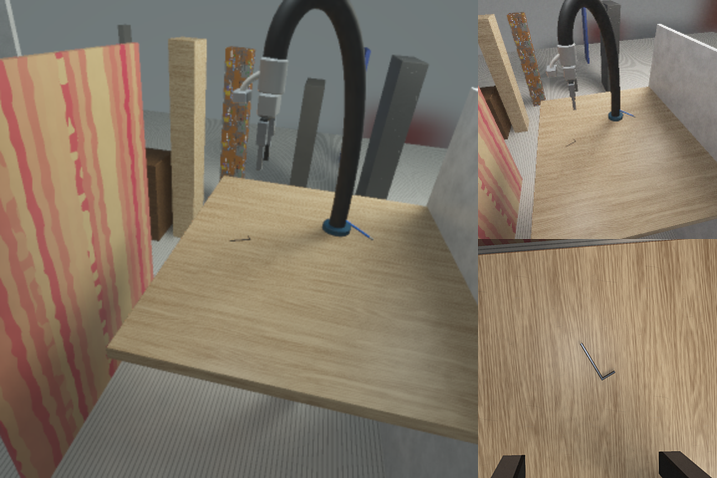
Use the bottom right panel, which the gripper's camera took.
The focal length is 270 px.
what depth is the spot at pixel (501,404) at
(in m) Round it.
0.39m
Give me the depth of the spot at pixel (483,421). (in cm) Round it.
39cm
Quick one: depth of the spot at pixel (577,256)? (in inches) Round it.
15in
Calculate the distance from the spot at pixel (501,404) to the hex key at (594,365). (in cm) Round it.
15cm
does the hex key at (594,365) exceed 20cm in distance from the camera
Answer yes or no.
yes
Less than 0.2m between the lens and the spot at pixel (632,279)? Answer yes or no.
no
